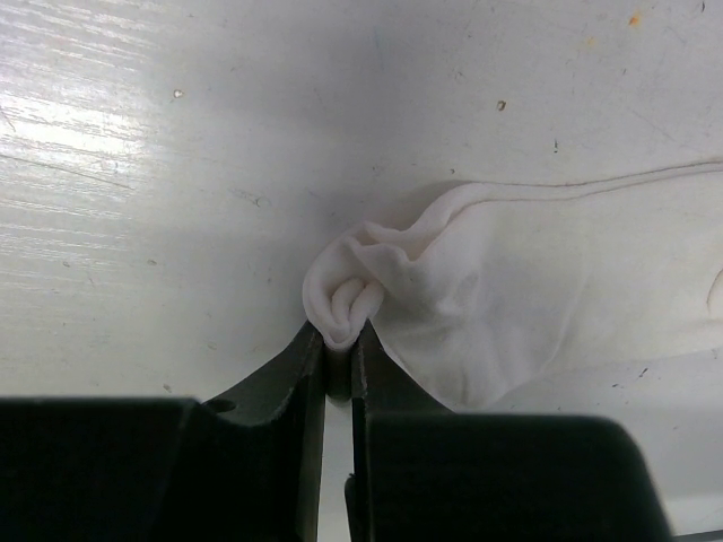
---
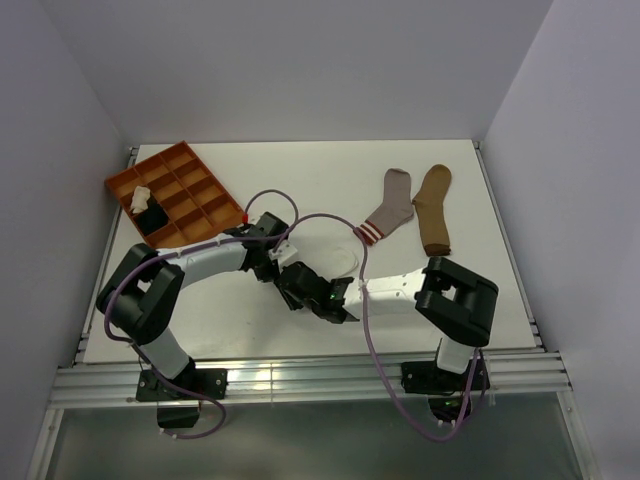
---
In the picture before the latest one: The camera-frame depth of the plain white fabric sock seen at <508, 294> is 7 in.
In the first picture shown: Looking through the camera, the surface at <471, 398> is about 8 in away.
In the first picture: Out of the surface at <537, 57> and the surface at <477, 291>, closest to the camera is the surface at <537, 57>.
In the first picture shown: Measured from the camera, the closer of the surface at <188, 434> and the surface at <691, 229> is the surface at <188, 434>.
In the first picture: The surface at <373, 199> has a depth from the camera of 5 in.
